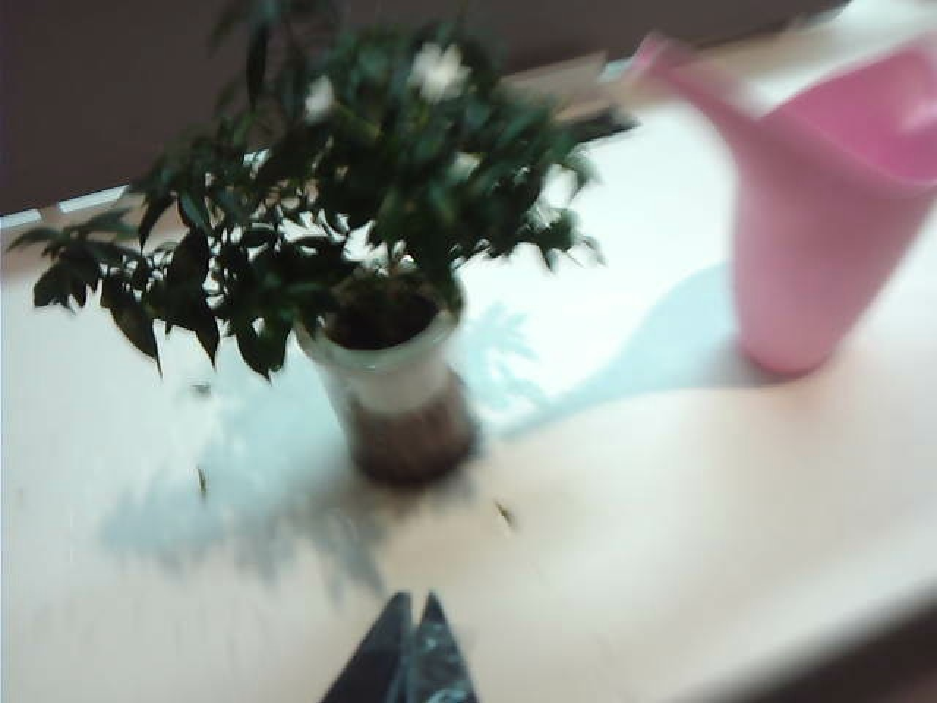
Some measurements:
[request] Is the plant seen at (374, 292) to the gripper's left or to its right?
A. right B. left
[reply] B
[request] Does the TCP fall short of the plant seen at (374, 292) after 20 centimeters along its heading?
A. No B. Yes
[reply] B
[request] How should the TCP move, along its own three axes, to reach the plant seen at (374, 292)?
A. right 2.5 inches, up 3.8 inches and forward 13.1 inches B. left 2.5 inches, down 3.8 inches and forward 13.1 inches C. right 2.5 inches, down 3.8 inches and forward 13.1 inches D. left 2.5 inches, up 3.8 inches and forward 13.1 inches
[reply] B
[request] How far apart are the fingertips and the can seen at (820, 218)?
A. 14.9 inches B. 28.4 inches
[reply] A
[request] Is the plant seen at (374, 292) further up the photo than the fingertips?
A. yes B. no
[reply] A
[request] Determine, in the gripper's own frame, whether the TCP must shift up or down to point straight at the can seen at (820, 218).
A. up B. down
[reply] B
